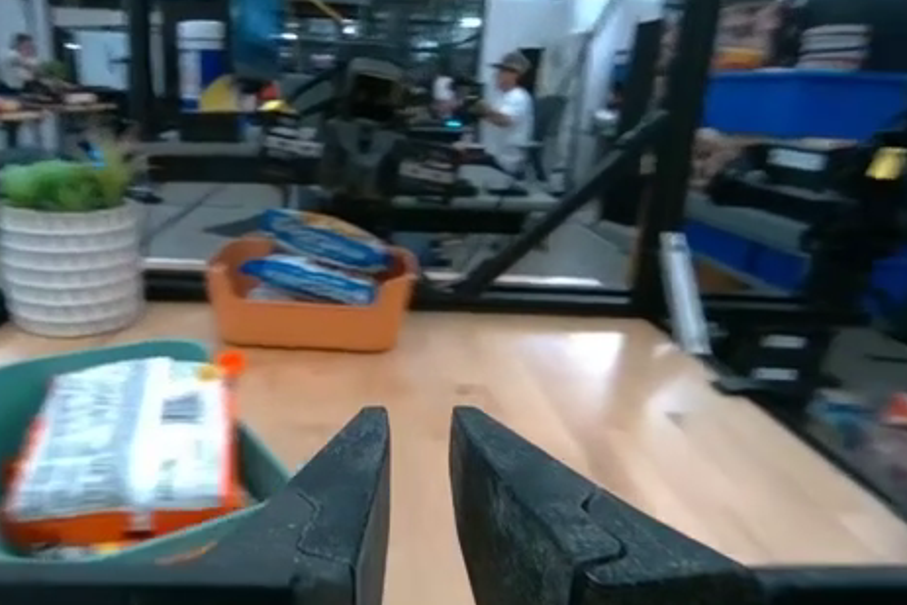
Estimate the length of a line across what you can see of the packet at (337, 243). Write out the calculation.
True size ≈ 13.3 cm
Endpoints: (263, 219), (390, 261)
Apparent size = √((390 − 263)² + (261 − 219)²) = 134 px
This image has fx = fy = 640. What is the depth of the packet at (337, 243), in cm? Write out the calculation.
Depth = focal length × true size ÷ apparent size = 640 × 13.3 ÷ 134 = 63.5 cm
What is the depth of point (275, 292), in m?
0.625
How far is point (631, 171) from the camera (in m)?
0.734
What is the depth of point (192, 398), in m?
0.360
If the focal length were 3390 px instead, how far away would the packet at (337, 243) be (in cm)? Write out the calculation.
Depth = focal length × true size ÷ apparent size = 3390 × 13.3 ÷ 134 = 336.5 cm
